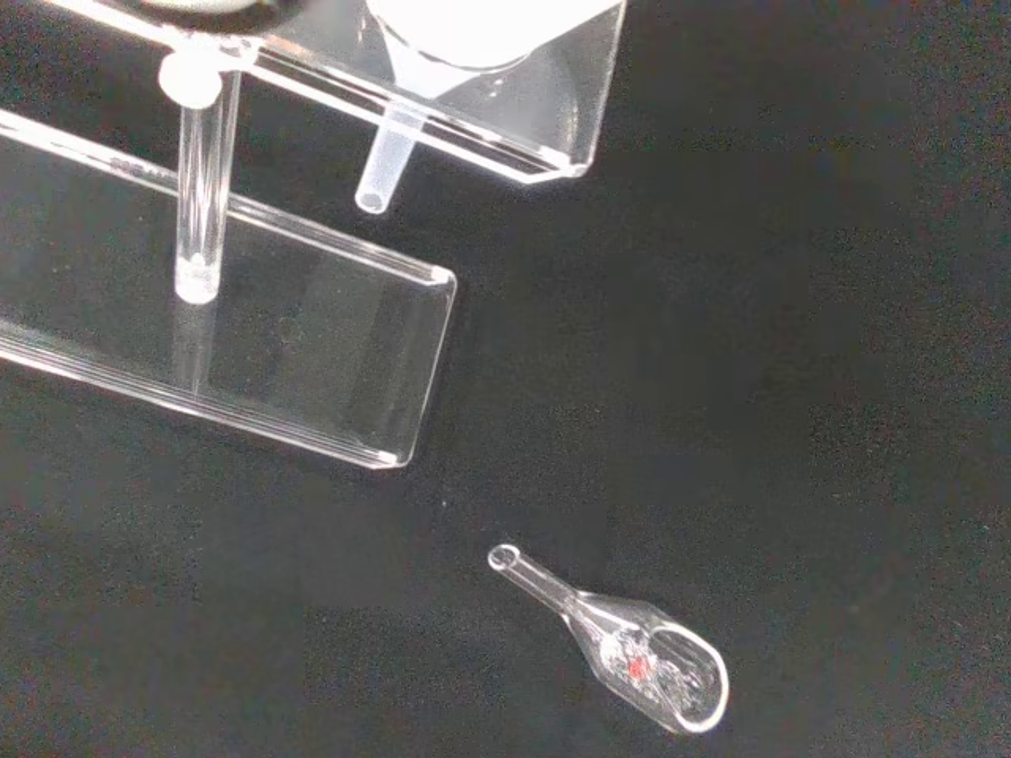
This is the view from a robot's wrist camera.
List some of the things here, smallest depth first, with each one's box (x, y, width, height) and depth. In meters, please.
1. clear glass weighing funnel: [32, 0, 592, 183]; 0.236 m
2. clear glass weighing funnel: [488, 545, 240, 189]; 0.380 m
3. clear acrylic rack: [0, 0, 624, 469]; 0.382 m

